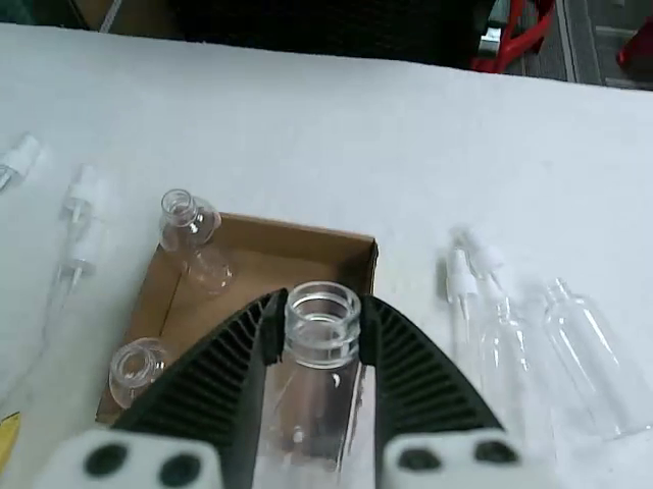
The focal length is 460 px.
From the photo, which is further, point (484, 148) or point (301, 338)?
point (484, 148)

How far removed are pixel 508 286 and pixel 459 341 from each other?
0.06 m

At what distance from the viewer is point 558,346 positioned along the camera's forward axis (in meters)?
0.35

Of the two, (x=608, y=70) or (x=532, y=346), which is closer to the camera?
(x=532, y=346)

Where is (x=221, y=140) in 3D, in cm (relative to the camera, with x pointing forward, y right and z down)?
(42.1, -9.0, -9.0)

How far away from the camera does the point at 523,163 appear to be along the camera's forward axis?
1.386 feet

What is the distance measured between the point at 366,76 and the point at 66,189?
11.51 inches

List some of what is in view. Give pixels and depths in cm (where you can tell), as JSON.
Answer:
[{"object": "desk", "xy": [307, 122], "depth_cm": 43.3}, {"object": "clear bottle", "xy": [324, 304]}, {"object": "cardboard box", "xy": [267, 237], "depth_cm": 34.6}]

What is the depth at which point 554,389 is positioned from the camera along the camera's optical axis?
1.100 feet

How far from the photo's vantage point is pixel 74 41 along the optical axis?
1.538 feet

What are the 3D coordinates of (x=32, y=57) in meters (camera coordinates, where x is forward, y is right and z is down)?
(0.458, -0.285, -0.179)

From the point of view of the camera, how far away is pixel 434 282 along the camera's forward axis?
368 mm

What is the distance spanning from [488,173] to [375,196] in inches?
4.15

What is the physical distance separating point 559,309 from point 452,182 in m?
0.13

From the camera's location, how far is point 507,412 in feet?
1.08

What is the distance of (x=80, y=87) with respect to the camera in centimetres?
44.3

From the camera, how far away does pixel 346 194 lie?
0.40 metres

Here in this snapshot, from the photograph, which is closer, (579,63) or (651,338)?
(651,338)
